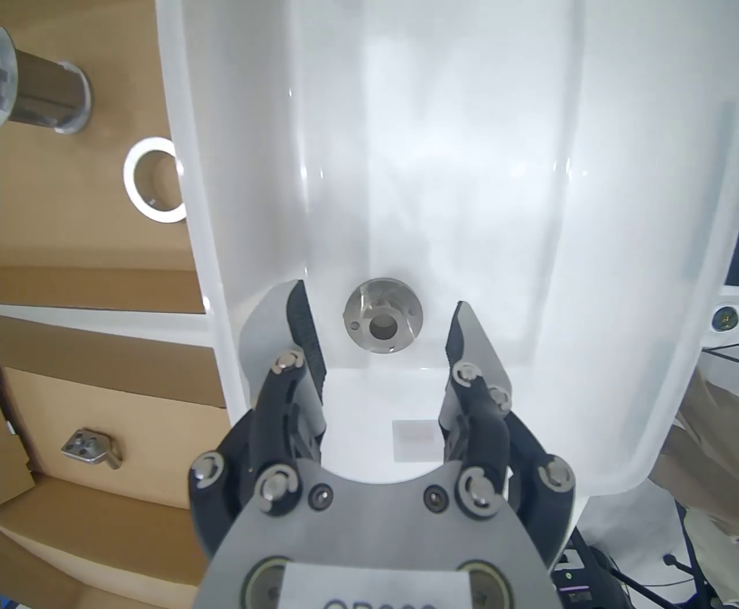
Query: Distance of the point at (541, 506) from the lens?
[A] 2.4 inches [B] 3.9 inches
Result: [A]
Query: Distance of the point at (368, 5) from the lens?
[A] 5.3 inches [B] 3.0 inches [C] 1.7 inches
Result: [A]
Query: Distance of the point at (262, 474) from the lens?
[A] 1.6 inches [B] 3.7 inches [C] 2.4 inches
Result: [C]
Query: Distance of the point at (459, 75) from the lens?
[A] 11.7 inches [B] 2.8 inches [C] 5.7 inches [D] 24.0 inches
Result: [C]
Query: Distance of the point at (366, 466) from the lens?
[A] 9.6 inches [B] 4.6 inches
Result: [A]
